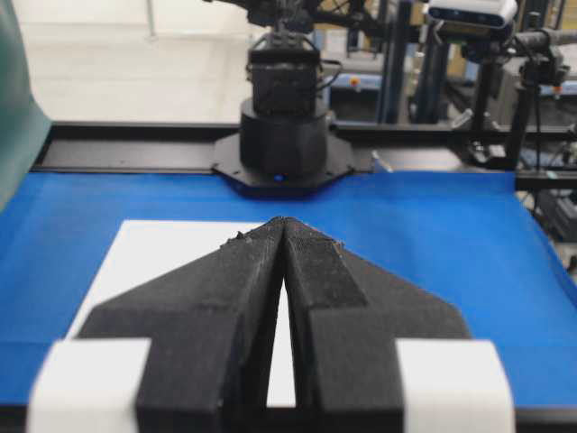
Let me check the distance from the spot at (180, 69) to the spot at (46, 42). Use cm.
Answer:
106.5 centimetres
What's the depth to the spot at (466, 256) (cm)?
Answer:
12.4 centimetres
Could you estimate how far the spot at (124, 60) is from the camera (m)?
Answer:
3.469 metres
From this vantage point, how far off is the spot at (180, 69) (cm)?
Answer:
337.8 centimetres
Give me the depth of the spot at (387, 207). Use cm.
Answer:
72.6 centimetres
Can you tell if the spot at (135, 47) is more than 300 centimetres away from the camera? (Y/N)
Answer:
Y
